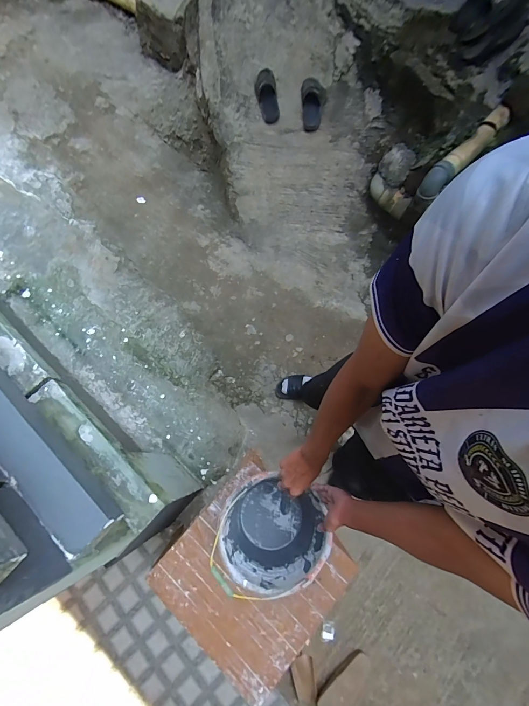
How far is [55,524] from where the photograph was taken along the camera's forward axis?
61.9 cm

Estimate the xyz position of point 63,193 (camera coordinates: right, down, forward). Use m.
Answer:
(-1.220, -0.971, 1.904)

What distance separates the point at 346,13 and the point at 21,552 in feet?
8.618

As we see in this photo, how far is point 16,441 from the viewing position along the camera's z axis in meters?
0.674

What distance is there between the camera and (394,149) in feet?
5.405

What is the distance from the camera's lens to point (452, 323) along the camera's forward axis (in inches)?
9.84

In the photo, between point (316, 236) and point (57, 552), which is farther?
point (316, 236)

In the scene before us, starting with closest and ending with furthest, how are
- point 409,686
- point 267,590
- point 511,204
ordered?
1. point 511,204
2. point 267,590
3. point 409,686

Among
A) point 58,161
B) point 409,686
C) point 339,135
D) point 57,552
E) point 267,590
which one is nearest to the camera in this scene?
point 57,552

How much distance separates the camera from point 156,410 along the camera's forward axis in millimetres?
1477

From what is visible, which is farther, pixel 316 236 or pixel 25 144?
pixel 25 144

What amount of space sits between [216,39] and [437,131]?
4.139 ft

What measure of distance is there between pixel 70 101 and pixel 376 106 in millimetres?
1945

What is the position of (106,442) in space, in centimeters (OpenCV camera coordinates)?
(-47.4, 27.0, 94.2)

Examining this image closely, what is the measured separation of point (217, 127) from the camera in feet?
5.709

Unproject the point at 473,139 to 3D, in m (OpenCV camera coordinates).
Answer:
(0.925, -0.941, 1.383)

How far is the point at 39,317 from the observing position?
1624 mm

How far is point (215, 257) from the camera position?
1.775 metres

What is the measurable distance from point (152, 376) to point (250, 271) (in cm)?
76.8

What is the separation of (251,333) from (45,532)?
1.201 meters

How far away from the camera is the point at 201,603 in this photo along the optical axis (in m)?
0.899

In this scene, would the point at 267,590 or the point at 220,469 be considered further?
the point at 220,469

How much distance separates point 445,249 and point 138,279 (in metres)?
1.729
